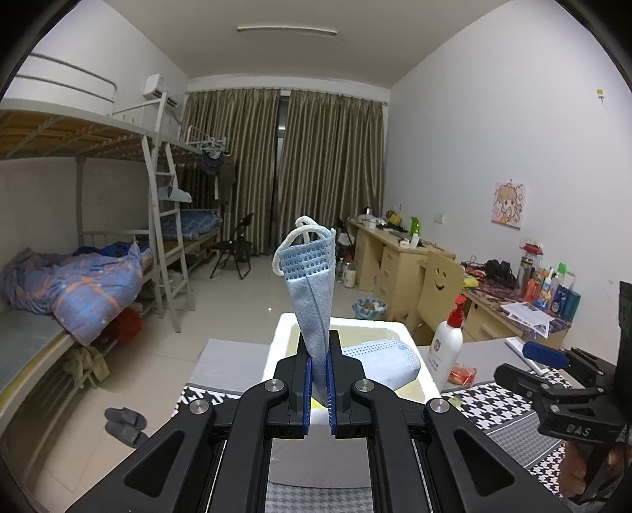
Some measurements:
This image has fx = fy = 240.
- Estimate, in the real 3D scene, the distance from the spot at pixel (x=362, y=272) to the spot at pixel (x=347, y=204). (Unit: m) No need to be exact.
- 1.44m
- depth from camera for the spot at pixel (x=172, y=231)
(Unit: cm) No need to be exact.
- 261cm
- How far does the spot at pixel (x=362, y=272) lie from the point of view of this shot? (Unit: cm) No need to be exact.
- 280cm
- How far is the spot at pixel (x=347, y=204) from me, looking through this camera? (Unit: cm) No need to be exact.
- 374cm
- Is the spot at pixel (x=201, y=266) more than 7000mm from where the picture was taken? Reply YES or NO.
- NO
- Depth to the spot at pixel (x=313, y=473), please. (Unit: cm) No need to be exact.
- 20cm
